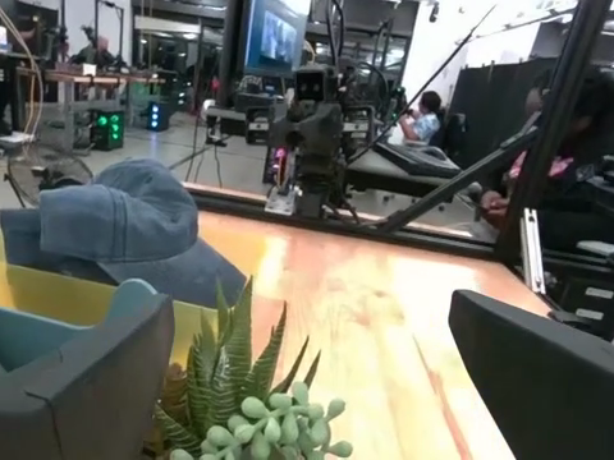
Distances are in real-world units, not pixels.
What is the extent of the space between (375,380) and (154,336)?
0.33 meters

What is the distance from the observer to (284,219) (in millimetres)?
767

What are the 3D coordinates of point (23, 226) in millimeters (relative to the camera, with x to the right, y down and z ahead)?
(-235, -3, 321)

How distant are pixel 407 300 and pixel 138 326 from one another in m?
0.51

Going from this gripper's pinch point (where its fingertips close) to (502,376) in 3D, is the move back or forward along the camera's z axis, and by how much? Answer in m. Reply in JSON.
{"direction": "back", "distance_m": 0.020}

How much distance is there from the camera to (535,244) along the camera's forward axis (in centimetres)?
71.8

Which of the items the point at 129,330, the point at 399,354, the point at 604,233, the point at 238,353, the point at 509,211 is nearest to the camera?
the point at 129,330

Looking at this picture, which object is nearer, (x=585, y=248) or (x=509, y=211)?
(x=509, y=211)

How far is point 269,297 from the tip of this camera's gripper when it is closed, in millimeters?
395

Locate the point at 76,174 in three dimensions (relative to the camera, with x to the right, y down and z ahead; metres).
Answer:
(-1.460, -0.352, 2.488)

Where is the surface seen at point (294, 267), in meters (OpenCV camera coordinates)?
(-0.019, 0.054, 0.593)

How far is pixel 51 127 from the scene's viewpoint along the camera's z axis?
4.77 meters

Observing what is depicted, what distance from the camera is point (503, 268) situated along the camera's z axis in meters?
0.75

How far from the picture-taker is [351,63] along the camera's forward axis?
0.64m

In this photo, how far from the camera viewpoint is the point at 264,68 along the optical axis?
4.297 feet

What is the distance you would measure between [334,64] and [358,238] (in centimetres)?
30.4

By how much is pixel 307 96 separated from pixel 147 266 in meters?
0.36

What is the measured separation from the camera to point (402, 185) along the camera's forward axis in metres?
1.17

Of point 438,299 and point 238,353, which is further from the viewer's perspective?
point 438,299

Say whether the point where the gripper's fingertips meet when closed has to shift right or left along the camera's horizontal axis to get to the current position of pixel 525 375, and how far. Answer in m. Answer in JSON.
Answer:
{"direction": "right", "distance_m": 0.042}

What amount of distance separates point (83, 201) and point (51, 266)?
0.196 feet

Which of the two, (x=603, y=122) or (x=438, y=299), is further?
(x=603, y=122)

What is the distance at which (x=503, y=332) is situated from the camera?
88 millimetres

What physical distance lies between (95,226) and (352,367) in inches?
10.45

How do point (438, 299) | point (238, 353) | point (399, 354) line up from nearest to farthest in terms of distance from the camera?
point (238, 353) → point (399, 354) → point (438, 299)

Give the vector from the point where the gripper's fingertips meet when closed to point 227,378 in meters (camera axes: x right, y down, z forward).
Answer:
(-0.038, 0.050, 0.081)

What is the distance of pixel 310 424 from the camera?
0.18m
